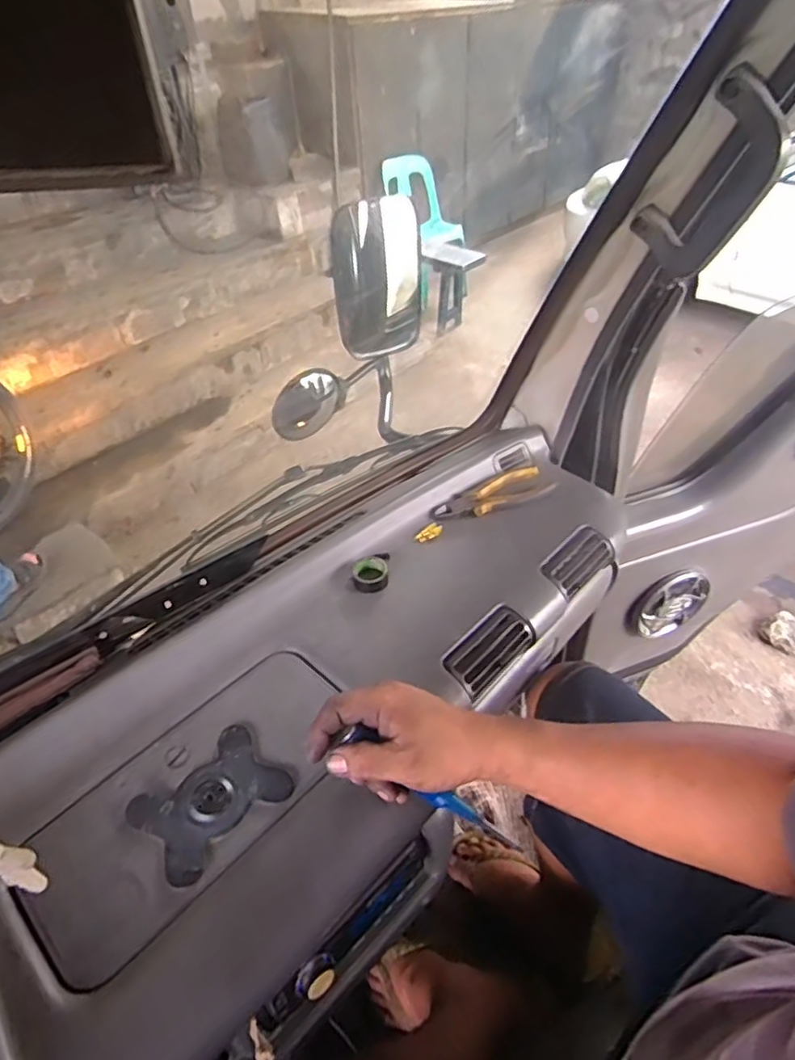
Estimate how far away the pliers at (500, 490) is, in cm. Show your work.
Edges: (431, 518), (546, 475)
True size across the line of sight: about 15.6 cm
Apparent size = sqrt((546 - 431)^2 + (518 - 475)^2) = 123 px
Focal length: about 610 px
Distance from the camera = focal length * true size / apparent size = 610 * 15.6 / 123 = 77.4 cm
